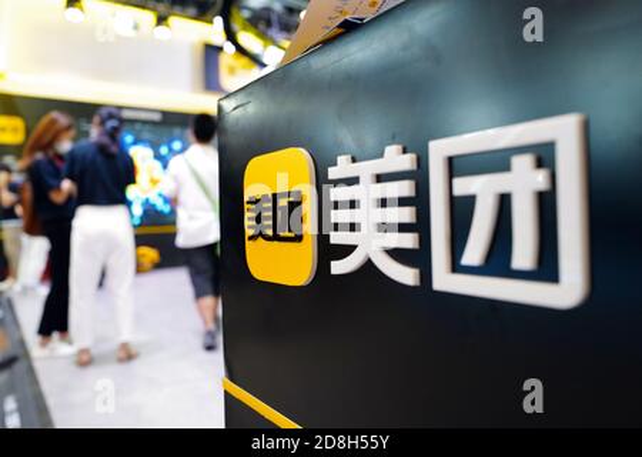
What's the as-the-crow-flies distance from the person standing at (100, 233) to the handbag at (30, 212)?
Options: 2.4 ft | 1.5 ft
2.4 ft

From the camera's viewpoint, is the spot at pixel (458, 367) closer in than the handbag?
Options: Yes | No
Yes

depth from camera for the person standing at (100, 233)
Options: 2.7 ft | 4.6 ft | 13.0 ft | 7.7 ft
13.0 ft

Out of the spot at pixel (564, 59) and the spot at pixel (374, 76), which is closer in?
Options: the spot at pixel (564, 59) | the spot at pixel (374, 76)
the spot at pixel (564, 59)

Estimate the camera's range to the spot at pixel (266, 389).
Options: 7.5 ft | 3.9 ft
7.5 ft

